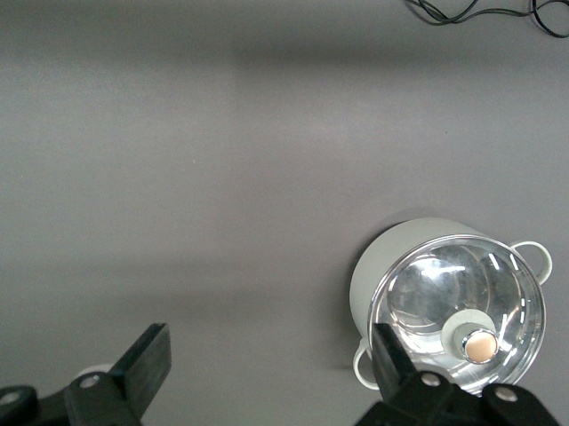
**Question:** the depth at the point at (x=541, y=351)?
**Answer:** 613 mm

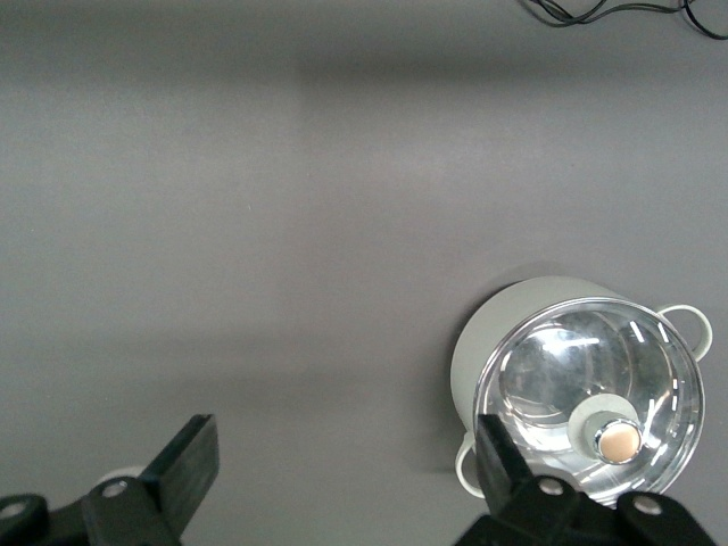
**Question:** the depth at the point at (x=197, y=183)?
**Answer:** 545 mm

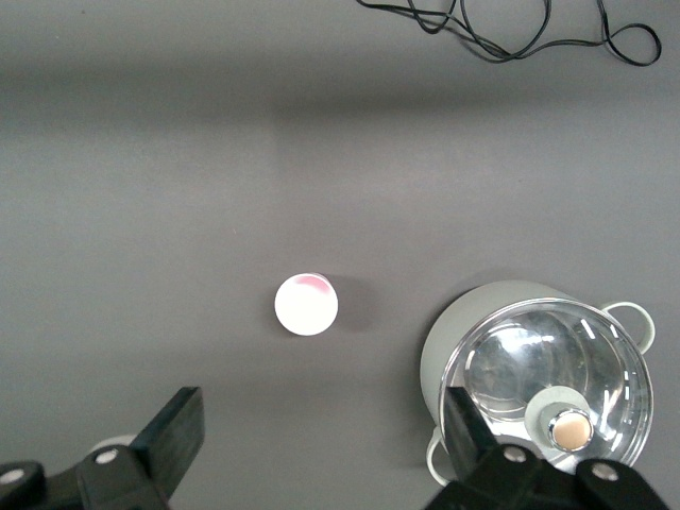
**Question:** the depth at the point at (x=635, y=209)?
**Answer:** 574 mm

